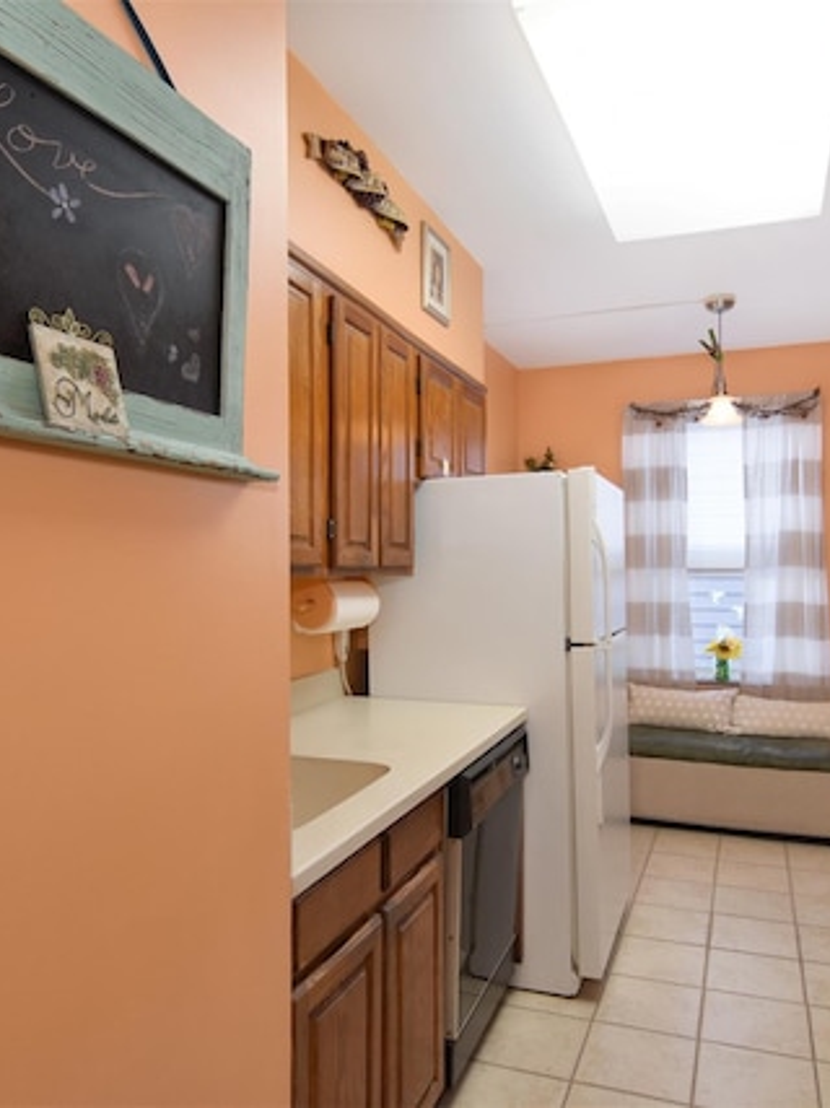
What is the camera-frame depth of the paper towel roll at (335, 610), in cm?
234.0
